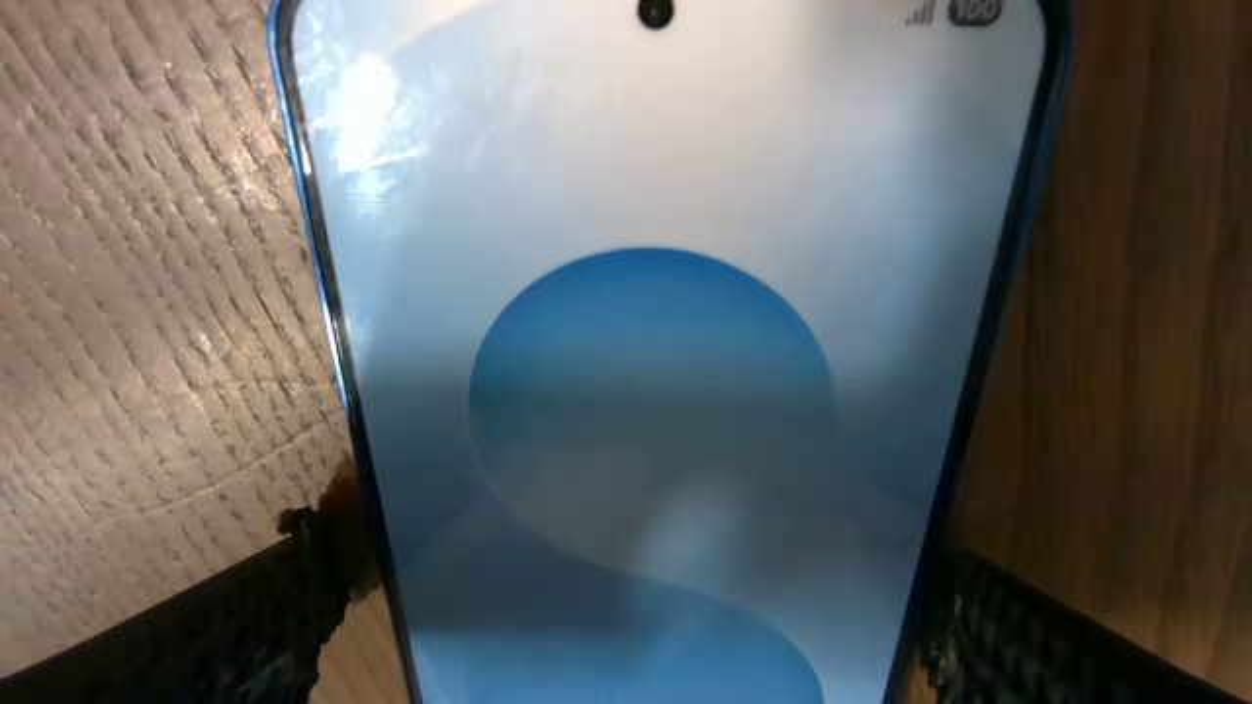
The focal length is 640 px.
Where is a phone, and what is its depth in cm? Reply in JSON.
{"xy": [668, 206], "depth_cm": 6.5}
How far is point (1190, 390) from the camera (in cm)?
8.1
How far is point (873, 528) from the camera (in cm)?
8.2
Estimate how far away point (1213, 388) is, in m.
0.080
